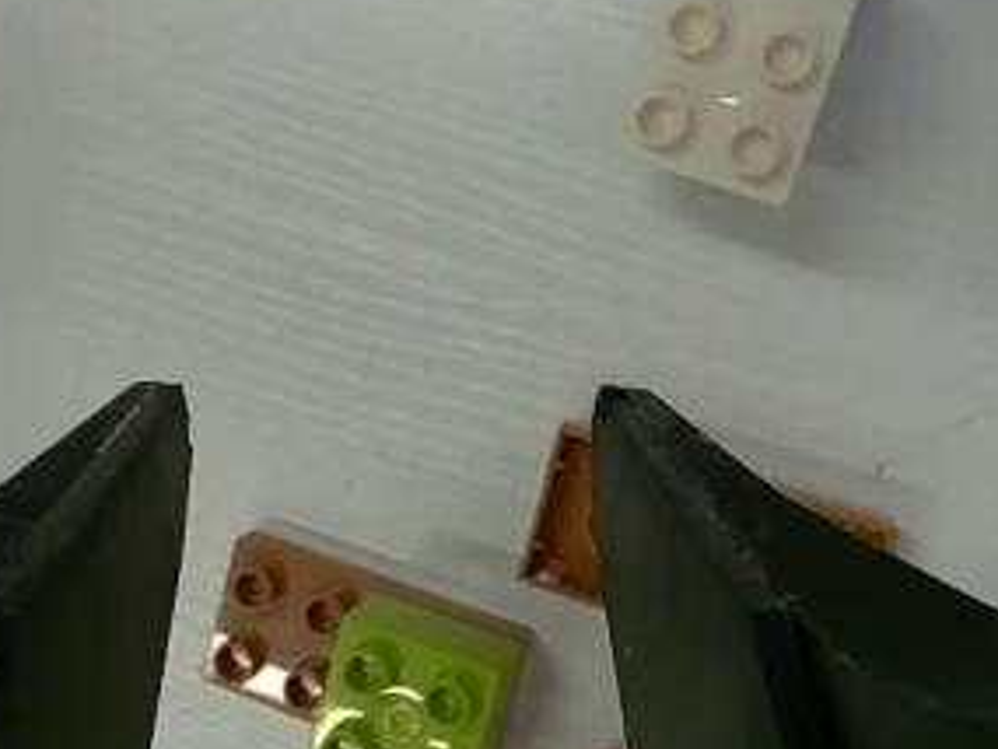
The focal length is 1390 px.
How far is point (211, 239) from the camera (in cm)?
29.7
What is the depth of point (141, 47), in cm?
30.3
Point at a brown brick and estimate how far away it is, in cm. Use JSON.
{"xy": [267, 621], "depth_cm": 28.5}
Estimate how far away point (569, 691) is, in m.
0.273
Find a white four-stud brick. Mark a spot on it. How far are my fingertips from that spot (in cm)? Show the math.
Where the fingertips would meet: at (384, 415), depth: about 14.9 cm
White four-stud brick: at (754, 54), depth: about 22.7 cm
Ahead = object depth - fingertip depth = 22.7 - 14.9 = 7.8 cm
Right of the fingertips: about 6.1 cm
Down from the fingertips: about -4.8 cm
Total distance = sqrt(ahead^2 + right^2 + down^2) = sqrt(7.8^2 + 6.1^2 + (-4.8)^2) = 11.0 cm
